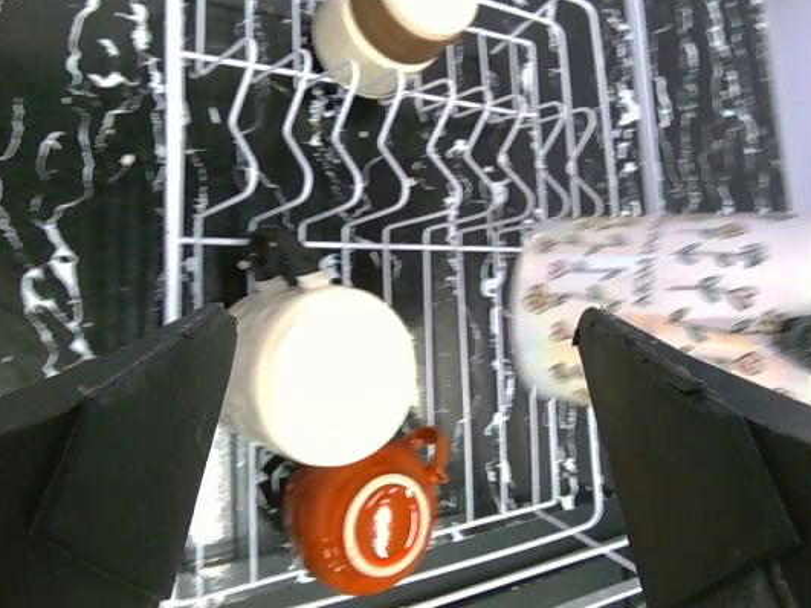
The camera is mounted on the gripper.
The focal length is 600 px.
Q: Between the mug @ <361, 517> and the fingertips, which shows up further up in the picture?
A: The fingertips.
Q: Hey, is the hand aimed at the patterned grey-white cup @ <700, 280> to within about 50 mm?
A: No.
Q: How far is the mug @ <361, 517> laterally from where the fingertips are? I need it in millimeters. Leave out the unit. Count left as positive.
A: 26
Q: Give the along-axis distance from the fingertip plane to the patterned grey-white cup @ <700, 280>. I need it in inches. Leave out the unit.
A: 1.9
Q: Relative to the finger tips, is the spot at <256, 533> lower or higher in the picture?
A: Lower.
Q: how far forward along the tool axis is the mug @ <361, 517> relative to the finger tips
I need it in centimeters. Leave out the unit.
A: 0.8
